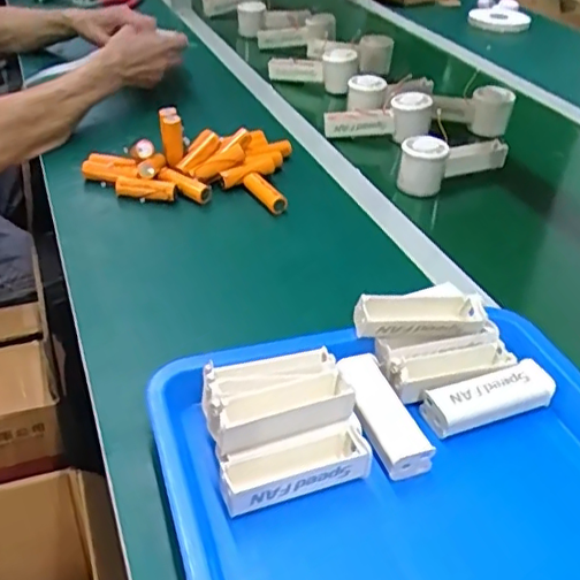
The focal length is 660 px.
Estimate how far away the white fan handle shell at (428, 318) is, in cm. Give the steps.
Endpoints: (353, 317), (486, 316)
Actual size: about 11.0 cm
Apparent size = sqrt((486 - 353)^2 + (317 - 316)^2) = 133 px
Distance = focal length * actual size / apparent size = 660 * 11.0 / 133 = 54.6 cm
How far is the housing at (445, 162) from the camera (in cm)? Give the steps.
Endpoints: (400, 159), (504, 165)
Actual size: about 13.6 cm
Apparent size = sqrt((504 - 400)^2 + (165 - 159)^2) = 104 px
Distance = focal length * actual size / apparent size = 660 * 13.6 / 104 = 86.3 cm
